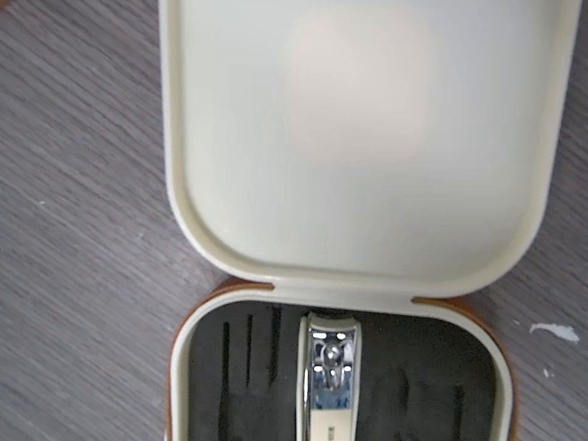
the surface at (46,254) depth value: 15.6 centimetres
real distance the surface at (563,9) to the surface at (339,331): 10.8 centimetres
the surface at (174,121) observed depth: 13.1 centimetres
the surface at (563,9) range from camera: 10.9 centimetres
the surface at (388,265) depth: 13.0 centimetres
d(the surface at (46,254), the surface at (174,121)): 6.9 centimetres
